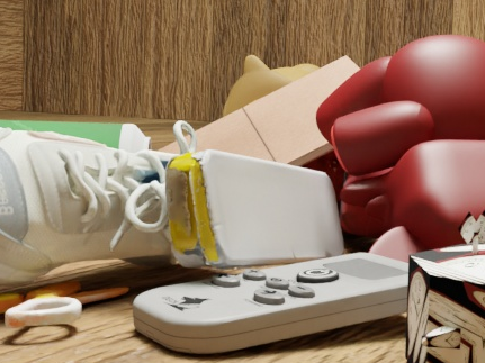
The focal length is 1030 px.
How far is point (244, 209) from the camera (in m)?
0.598
